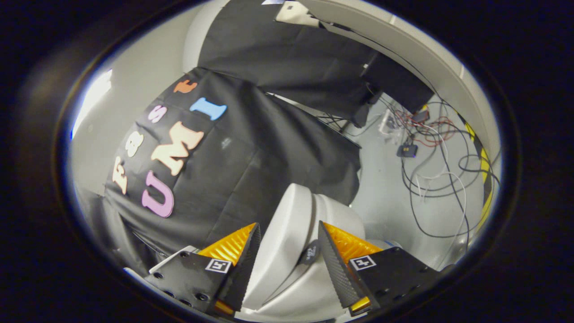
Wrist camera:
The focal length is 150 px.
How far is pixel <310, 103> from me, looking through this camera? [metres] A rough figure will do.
0.98 metres.
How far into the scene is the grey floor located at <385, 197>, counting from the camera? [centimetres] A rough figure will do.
53 centimetres.
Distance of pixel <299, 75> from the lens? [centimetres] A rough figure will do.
81 centimetres.
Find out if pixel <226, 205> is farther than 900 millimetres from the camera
No.
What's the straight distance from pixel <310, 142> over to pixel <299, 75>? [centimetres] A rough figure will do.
55 centimetres.
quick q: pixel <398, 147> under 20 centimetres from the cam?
No.
